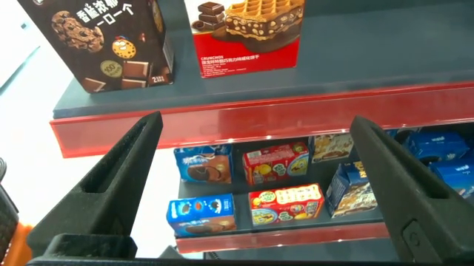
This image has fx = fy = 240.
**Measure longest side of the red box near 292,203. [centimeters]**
15.4 cm.

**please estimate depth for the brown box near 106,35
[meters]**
0.244 m.

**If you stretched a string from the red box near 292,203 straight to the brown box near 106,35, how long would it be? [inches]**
17.2 in.

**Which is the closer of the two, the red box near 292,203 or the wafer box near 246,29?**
The wafer box.

